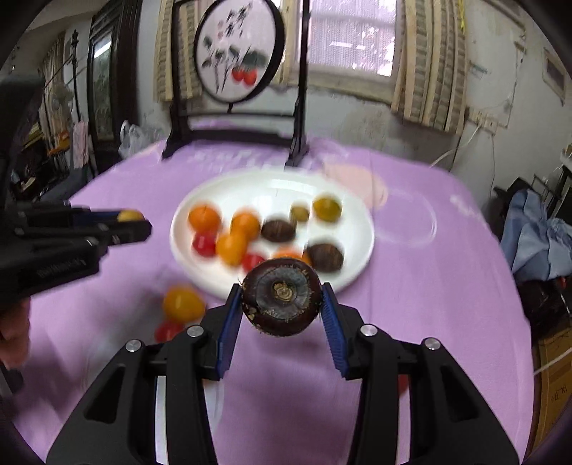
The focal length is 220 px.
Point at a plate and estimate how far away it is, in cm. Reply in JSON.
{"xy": [269, 191], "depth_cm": 36.0}
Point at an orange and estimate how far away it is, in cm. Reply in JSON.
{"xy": [203, 217], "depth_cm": 25.6}
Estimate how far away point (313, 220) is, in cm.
31.0
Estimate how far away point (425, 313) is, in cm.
19.4
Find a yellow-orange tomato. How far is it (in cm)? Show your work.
Pixel: (231, 244)
Endpoints: (223, 261), (238, 232)
Apparent size = sqrt((238 - 223)^2 + (261 - 232)^2) = 33 px
True size: about 3.6 cm
Depth = focal length * true size / apparent size = 220 * 3.6 / 33 = 24.0 cm
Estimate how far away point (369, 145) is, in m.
0.960
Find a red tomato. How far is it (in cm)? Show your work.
Pixel: (203, 243)
Endpoints: (203, 256), (204, 233)
Apparent size = sqrt((204 - 203)^2 + (256 - 233)^2) = 23 px
True size: about 2.5 cm
Depth = focal length * true size / apparent size = 220 * 2.5 / 23 = 23.9 cm
